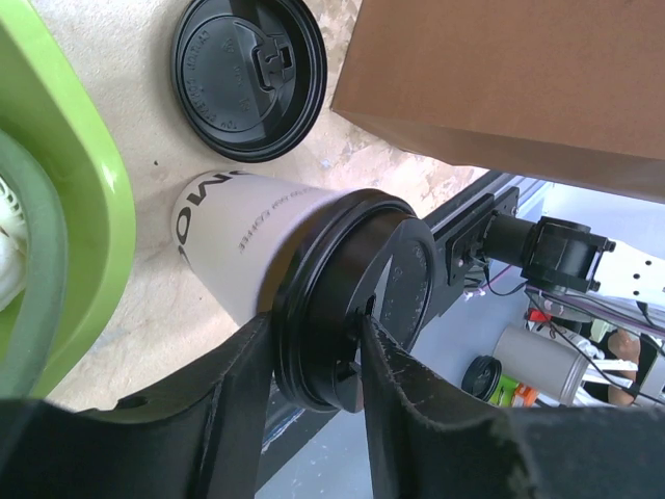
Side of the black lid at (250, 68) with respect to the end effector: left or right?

left

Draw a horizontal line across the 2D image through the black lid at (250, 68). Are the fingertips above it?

no

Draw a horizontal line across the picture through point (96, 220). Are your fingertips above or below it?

below

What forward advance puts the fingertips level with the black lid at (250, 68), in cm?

14.5

